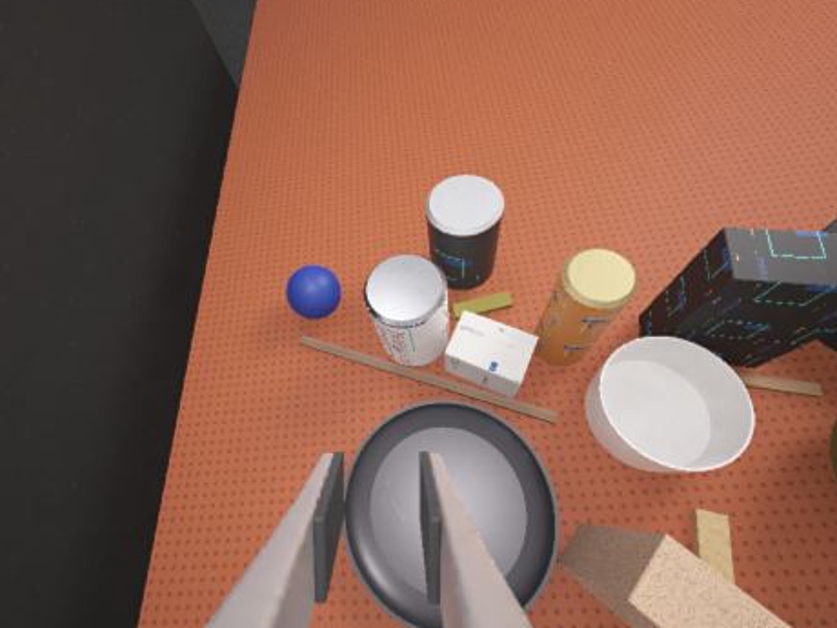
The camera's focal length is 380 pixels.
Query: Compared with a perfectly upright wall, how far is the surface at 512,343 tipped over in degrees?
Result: approx. 90 degrees
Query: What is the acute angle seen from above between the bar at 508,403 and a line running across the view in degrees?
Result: approx. 19 degrees
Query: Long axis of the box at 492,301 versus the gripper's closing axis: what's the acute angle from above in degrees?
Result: approx. 11 degrees
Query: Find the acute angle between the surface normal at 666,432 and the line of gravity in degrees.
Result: approx. 0 degrees
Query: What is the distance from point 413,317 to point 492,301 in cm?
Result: approx. 14 centimetres
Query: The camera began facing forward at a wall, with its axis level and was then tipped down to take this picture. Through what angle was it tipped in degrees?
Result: approx. 63 degrees
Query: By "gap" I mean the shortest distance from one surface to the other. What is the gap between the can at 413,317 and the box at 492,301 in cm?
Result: approx. 1 centimetre
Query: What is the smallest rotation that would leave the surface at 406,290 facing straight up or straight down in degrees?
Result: approx. 0 degrees
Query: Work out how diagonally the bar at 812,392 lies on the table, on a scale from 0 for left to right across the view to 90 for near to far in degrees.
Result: approx. 11 degrees
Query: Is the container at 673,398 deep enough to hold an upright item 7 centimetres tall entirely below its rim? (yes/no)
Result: no
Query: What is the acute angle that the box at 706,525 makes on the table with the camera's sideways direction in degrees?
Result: approx. 78 degrees
